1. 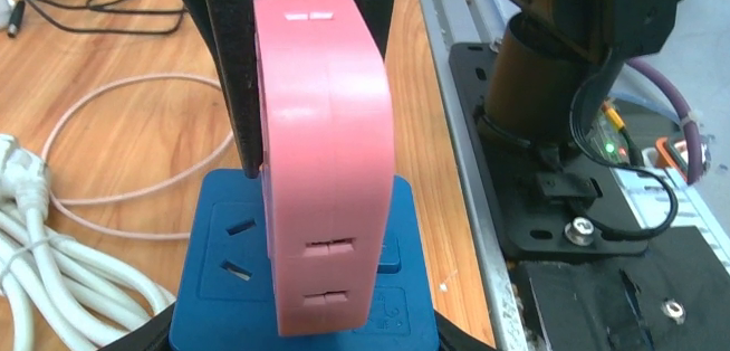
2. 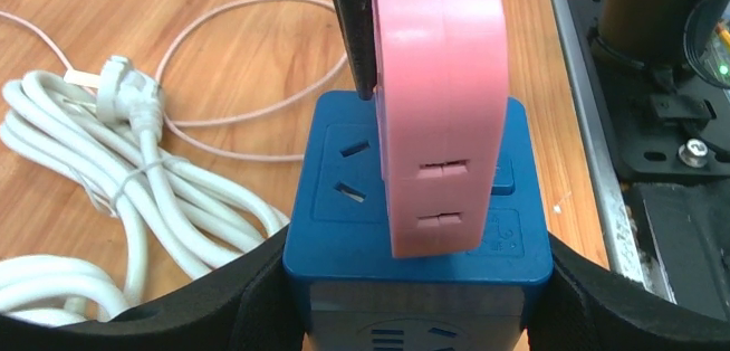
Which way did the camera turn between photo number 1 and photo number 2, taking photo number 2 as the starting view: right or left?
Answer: Right.
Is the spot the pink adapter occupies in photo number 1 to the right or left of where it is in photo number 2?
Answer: Left.
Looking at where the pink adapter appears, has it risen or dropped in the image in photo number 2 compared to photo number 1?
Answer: Risen.
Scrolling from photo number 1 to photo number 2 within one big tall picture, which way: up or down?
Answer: Down.
